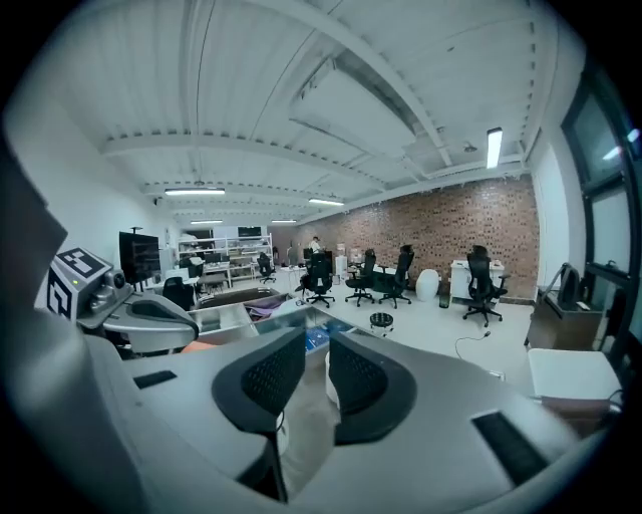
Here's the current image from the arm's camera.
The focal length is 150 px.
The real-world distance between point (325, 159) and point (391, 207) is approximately 2.27 m.
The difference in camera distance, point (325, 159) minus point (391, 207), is -1.19 m.
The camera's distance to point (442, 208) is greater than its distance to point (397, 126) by 1.47 m.
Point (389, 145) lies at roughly 1.62 m from the camera.
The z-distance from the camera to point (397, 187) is 3.55 m.
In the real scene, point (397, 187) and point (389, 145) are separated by 2.29 m, point to point.
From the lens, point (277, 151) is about 2.06 m away.
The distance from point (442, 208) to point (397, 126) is 2.45 m.
